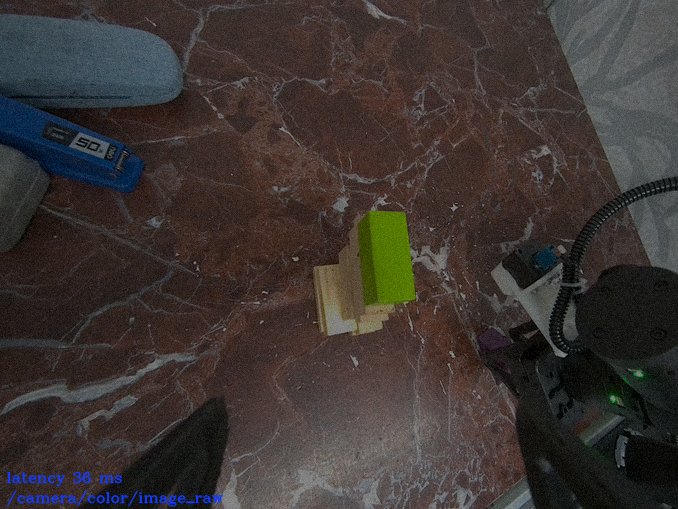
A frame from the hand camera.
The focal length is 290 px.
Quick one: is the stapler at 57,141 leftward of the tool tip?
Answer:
yes
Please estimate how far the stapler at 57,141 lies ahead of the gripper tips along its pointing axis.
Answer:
16.1cm
